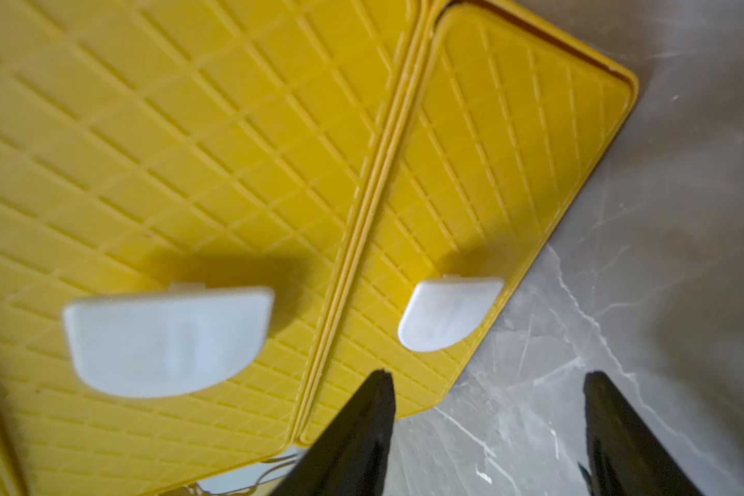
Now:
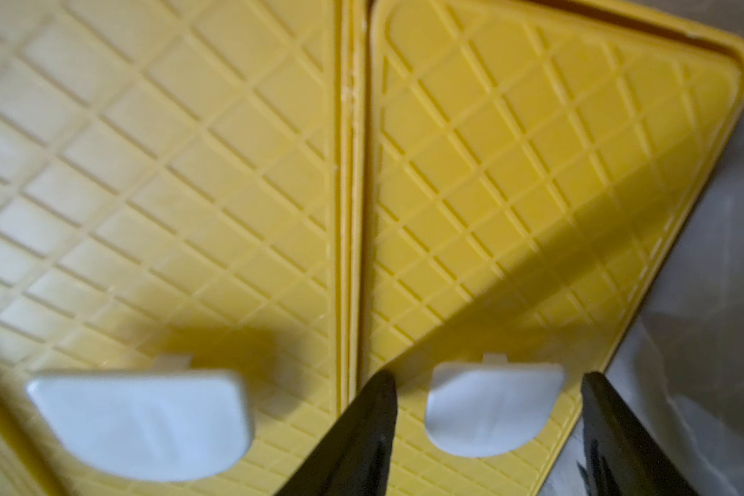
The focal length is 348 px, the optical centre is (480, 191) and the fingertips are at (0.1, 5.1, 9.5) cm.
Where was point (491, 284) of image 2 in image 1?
[463, 221]
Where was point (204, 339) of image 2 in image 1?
[224, 267]
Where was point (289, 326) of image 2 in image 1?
[305, 254]
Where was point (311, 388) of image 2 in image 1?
[307, 306]
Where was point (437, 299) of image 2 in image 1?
[423, 233]
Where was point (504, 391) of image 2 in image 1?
[461, 298]
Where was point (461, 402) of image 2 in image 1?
[431, 308]
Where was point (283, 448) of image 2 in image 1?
[264, 364]
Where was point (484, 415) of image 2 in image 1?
[443, 318]
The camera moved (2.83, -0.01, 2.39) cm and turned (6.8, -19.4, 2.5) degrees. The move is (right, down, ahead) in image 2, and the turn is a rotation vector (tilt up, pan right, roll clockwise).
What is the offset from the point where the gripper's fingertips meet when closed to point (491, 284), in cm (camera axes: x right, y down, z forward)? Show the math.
Match in image 1: (463, 221)
Lens distortion: small
Corrected for the turn = (463, 221) rotated by (-6.8, 19.4, -2.5) degrees = (587, 264)
Disparity in x = 587 - 491 = 96 px
Pixels from centre = 587 - 480 = 107 px
Depth = (focal length * move right - pixels from centre * move ahead) / disparity = (348 * 2.83 - 107 * 2.39) / 96 = (984.84 - 255.73) / 96 = 729.11 / 96 = 7.6 cm
Right of the camera = (x - centre x) * depth / focal length = (491 - 480) * 7.6 / 348 = 0.2 cm
Down from the camera = (y - centre y) * depth / focal length = (284 - 191) * 7.6 / 348 = 2.0 cm
From the fingertips = (right, down, depth) - fingertips = (0.2, 2.0, 7.6) - (0.1, 5.1, 9.5) = (0.1, -3.1, -1.9) cm
Between the fingers? no
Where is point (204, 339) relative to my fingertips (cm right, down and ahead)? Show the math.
Match in image 1: (224, 267)
Lens distortion: small
Corrected for the turn = (224, 267) rotated by (-6.8, 19.4, -2.5) degrees = (373, 303)
Disparity in x = 373 - 204 = 169 px
Pixels from centre = 373 - 480 = -107 px
Depth = (focal length * move right - pixels from centre * move ahead) / disparity = (348 * 2.83 - (-107) * 2.39) / 169 = (984.84 - (-255.73)) / 169 = 1240.57 / 169 = 7.3 cm
Right of the camera: about -5.9 cm
Down from the camera: about 2.9 cm
From the fingertips = (right, down, depth) - fingertips = (-5.9, 2.9, 7.3) - (0.1, 5.1, 9.5) = (-6.0, -2.2, -2.2) cm
Between the fingers? no
